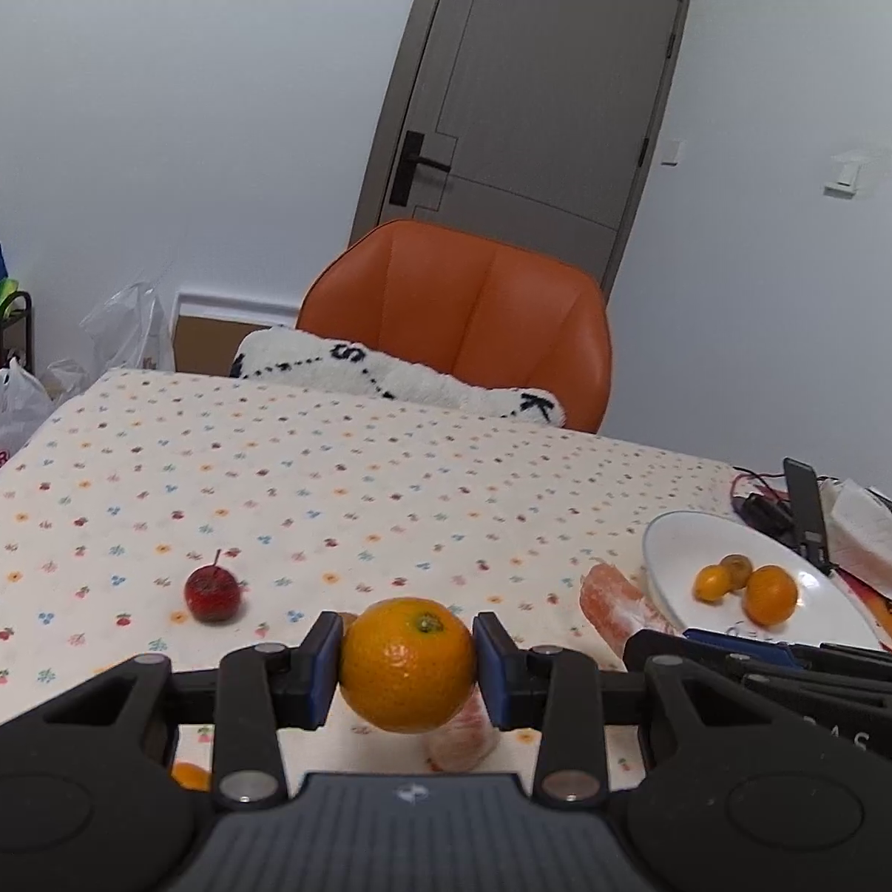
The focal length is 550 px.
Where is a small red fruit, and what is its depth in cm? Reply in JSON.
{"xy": [211, 594], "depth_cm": 22.6}
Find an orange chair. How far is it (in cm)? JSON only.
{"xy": [467, 319], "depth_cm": 83.5}
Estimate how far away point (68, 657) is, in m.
0.190
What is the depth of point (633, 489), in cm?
47.8
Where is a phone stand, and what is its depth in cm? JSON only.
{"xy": [805, 509], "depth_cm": 44.2}
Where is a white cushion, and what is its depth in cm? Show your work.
Location: (393, 376)
Endpoints: (237, 349), (557, 399)
Apparent size = √((557 − 237)² + (399 − 349)²) = 324 px
True size ≈ 46.3 cm
Distance = focal length × true size ÷ apparent size = 550 × 46.3 ÷ 324 = 78.6 cm
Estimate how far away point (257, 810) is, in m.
0.056
